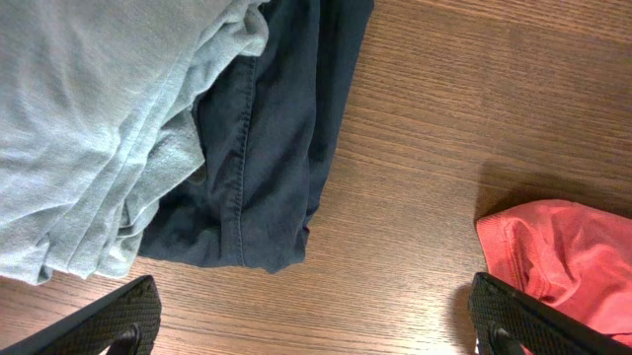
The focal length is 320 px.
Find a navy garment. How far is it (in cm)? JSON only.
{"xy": [231, 220], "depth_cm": 18.2}
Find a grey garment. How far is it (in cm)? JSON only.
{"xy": [111, 63], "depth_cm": 11.9}
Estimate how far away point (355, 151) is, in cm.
21.7
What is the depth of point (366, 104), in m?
0.21
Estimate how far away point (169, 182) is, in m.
0.16
